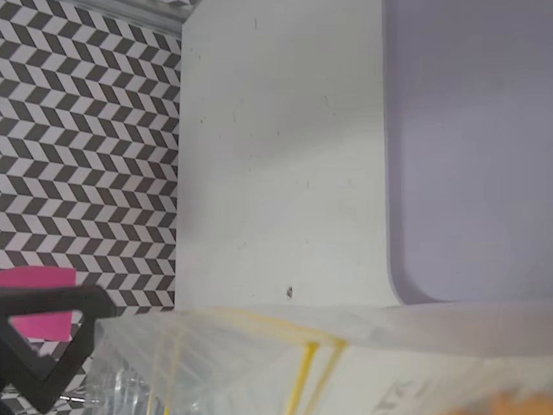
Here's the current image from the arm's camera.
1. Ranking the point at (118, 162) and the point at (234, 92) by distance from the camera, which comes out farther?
It would be the point at (118, 162).
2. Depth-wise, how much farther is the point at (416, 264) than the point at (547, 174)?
It's 5.3 centimeters deeper.
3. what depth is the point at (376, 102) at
The depth is 32.4 centimeters.
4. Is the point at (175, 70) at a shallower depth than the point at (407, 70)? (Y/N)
N.
